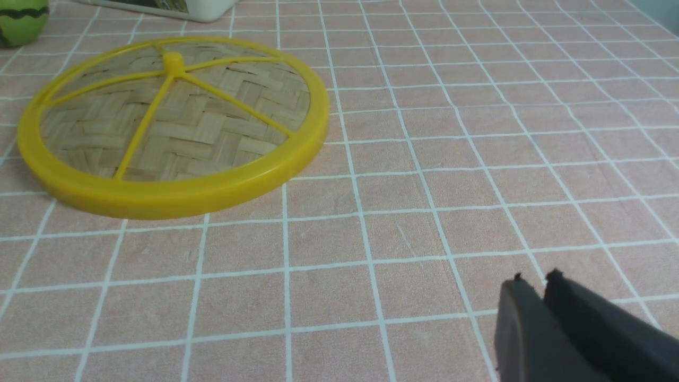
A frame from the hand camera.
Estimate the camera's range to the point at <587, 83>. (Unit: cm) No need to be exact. around 44 centimetres
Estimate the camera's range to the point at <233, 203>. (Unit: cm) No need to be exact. around 31 centimetres
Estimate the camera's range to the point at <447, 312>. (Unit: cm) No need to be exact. around 26 centimetres
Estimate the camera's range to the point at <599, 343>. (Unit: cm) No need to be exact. around 8 centimetres
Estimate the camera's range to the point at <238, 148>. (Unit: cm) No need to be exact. around 32 centimetres
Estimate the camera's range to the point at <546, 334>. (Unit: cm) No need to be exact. around 9 centimetres
